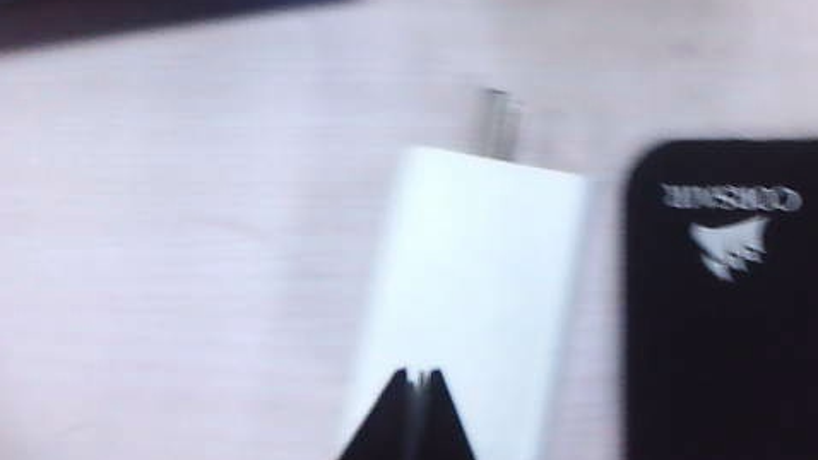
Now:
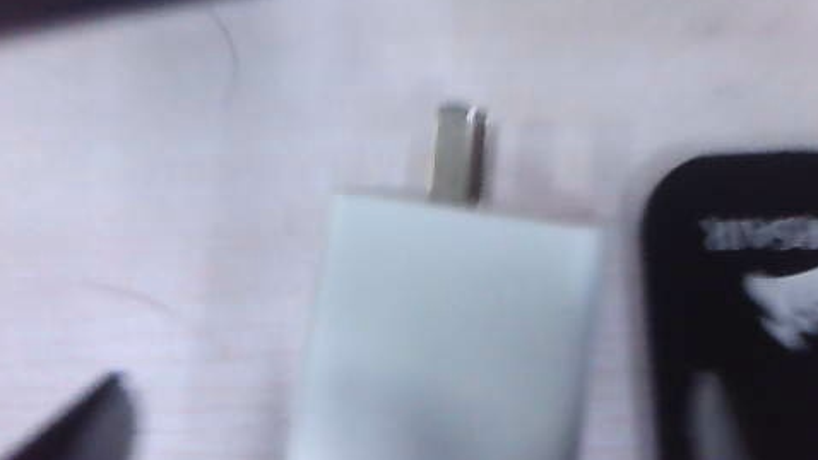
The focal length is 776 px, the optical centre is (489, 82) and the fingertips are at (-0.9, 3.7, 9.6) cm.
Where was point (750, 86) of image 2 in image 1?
[707, 91]
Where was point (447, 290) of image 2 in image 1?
[484, 212]
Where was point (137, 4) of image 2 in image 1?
[263, 8]
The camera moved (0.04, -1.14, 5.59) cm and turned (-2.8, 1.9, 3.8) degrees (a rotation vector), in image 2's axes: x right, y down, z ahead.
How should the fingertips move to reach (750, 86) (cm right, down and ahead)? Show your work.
Same point in image 1: (707, 91)
Lens distortion: small
With the camera's turn undone = (707, 91) rotated by (2.8, -1.9, -3.8) degrees = (679, 40)
Shift in x = 679 - 750 = -71 px
Pixels from centre = 679 - 489 = 190 px
Depth = (focal length × move right - pixels from centre × move ahead) / shift = (776 × 0.04 - 190 × 5.59) / (-71) = (31.04 - 1062.1) / (-71) = -1031.06 / (-71) = 14.5 cm
Right of the camera = (x - centre x) × depth / focal length = (750 - 489) × 14.5 / 776 = 4.9 cm
Down from the camera = (y - centre y) × depth / focal length = (86 - 82) × 14.5 / 776 = 0.1 cm
Offset = (right, down, depth) - fingertips = (4.9, 0.1, 14.5) - (-0.9, 3.7, 9.6) = (5.8, -3.6, 4.9) cm
Between the fingers? no
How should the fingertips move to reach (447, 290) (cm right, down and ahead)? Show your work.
Same point in image 1: (484, 212)
Lens distortion: small
With the camera's turn undone = (484, 212) rotated by (2.8, -1.9, -3.8) degrees = (466, 174)
Shift in y = 174 - 290 = -116 px
Pixels from centre = 174 - 82 = 92 px
Depth = (focal length × move down - pixels from centre × move ahead) / shift = (776 × (-1.14) - 92 × 5.59) / (-116) = (-884.64 - 514.28) / (-116) = -1398.92 / (-116) = 12.1 cm
Right of the camera = (x - centre x) × depth / focal length = (447 - 489) × 12.1 / 776 = -0.7 cm
Down from the camera = (y - centre y) × depth / focal length = (290 - 82) × 12.1 / 776 = 3.2 cm
Offset = (right, down, depth) - fingertips = (-0.7, 3.2, 12.1) - (-0.9, 3.7, 9.6) = (0.2, -0.5, 2.5) cm
Between the fingers? no
